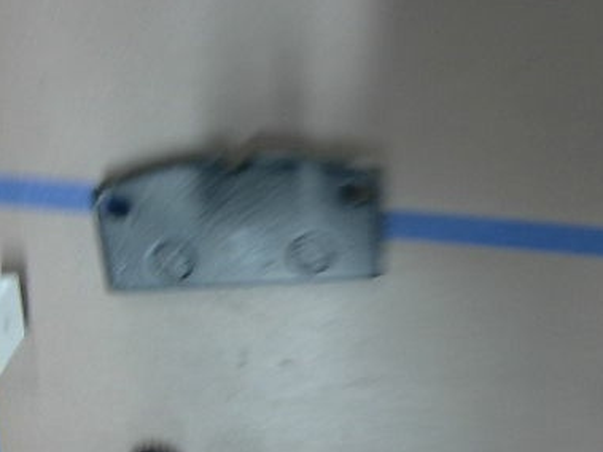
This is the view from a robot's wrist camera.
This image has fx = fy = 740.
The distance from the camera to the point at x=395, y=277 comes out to 0.240m.
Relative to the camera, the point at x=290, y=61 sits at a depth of 0.217m.
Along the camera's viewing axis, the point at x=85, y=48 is 0.220m out.
